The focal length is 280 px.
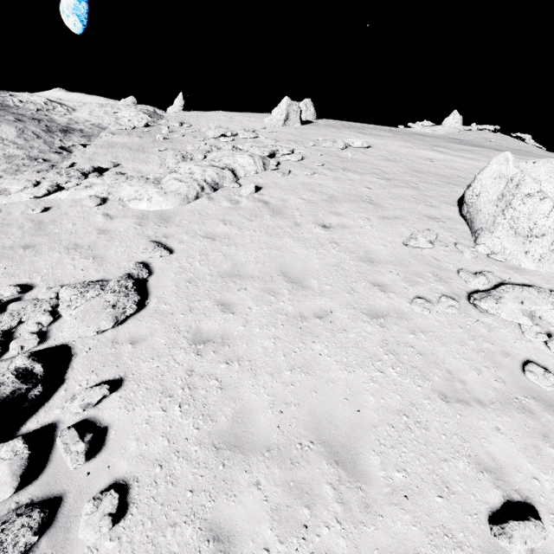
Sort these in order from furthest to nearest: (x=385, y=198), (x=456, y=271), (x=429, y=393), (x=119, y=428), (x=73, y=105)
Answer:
(x=73, y=105)
(x=385, y=198)
(x=456, y=271)
(x=429, y=393)
(x=119, y=428)

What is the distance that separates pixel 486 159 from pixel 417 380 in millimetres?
19625

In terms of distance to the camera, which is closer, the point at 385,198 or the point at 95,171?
the point at 385,198

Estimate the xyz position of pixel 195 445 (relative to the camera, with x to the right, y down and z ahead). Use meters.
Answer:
(-1.36, 2.79, 4.59)

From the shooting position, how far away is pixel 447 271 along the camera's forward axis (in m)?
8.07

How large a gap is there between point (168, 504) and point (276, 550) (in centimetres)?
164

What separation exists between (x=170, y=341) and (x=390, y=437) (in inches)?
184

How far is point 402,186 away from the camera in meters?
13.1

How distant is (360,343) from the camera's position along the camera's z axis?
6121mm

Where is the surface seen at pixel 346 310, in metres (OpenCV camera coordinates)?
(1.72, 0.82, 6.84)

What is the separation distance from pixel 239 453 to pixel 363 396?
96.4 inches

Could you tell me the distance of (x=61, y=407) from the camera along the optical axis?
5.00 meters

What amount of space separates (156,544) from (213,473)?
1.02m

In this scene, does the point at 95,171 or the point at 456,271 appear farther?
the point at 95,171

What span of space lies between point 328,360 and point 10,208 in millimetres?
12988

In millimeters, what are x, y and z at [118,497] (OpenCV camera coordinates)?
(-2288, 3173, 3990)

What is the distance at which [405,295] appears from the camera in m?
7.27

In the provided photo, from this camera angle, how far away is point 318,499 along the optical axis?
4090mm

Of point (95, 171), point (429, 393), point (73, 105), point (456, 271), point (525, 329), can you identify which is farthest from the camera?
point (73, 105)

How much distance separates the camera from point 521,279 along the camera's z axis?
782cm

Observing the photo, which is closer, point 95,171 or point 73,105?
point 95,171

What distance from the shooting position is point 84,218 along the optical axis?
10.1 m

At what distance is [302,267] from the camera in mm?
8109
